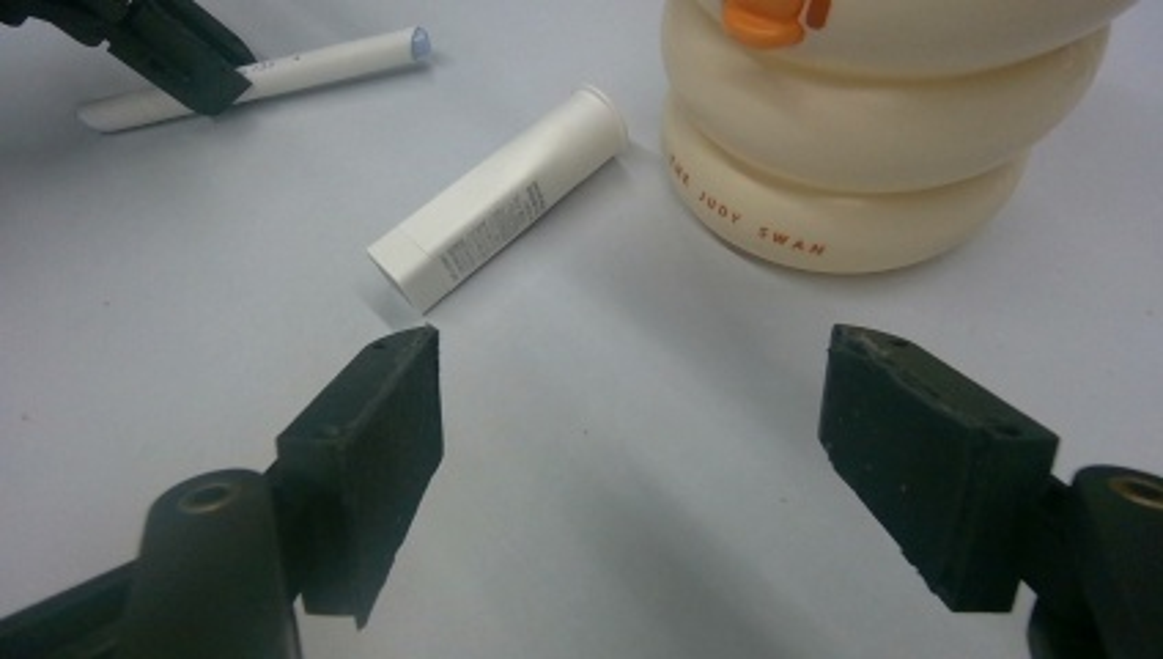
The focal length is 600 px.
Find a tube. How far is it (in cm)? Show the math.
Location: (495, 199)
Endpoints: (393, 282), (614, 106)
Span in pixels = √((614 - 393)² + (282 - 106)²) = 283 px
Actual span ≈ 8.8 cm
Distance = focal length × actual span / span in pixels = 600 × 8.8 / 283 = 18.7 cm
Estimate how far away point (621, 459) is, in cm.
15.2
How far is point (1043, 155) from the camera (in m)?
0.187
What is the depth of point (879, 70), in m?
0.112
